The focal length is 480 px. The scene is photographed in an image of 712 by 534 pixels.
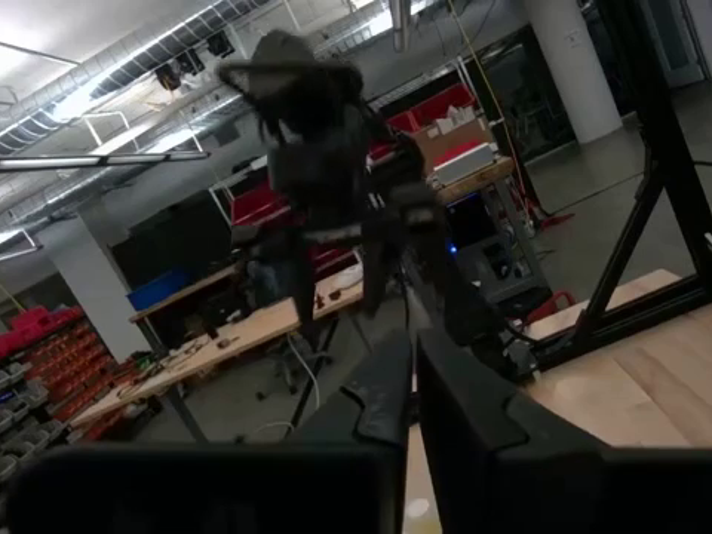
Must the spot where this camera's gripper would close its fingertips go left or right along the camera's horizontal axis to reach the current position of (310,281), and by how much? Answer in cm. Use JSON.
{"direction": "left", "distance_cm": 5.3}

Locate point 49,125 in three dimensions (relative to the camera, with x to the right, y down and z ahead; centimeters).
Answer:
(-255.7, -118.4, 410.9)

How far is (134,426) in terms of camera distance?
471.4 centimetres

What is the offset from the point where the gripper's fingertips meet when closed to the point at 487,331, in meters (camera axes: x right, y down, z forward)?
(0.196, 0.084, 0.653)

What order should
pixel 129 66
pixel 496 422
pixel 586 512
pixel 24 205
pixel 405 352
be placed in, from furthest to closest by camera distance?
pixel 24 205, pixel 129 66, pixel 405 352, pixel 496 422, pixel 586 512

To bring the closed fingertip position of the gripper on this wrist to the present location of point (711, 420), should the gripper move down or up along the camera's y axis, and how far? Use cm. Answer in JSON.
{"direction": "down", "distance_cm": 15.5}

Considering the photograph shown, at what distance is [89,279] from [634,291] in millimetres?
5451

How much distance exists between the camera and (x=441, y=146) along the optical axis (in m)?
2.88

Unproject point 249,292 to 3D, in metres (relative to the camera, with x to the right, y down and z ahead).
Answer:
(-0.736, 0.182, 3.390)

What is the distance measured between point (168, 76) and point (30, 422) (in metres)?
3.16

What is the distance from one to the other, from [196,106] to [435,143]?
3026mm

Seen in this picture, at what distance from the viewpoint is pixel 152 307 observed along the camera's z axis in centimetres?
484.8

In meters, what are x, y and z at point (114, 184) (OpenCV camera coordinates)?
(-2.548, -0.871, 5.188)

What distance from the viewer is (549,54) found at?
488.7cm

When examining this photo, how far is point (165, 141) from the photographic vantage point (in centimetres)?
510.9

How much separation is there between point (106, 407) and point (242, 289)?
3.683 ft

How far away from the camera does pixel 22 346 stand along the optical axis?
13.914 ft

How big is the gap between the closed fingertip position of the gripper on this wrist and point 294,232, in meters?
0.32

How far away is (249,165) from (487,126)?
272.5 centimetres

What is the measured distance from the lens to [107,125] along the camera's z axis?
477.5cm

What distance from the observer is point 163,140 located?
5.06 m

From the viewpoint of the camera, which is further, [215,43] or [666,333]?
[215,43]

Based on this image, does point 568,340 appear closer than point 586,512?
No

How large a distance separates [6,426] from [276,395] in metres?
2.04

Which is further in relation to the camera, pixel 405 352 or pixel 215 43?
pixel 215 43

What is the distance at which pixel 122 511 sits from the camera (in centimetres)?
3.6

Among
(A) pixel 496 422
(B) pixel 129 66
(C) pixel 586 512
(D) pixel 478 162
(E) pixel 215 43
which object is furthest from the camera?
(E) pixel 215 43
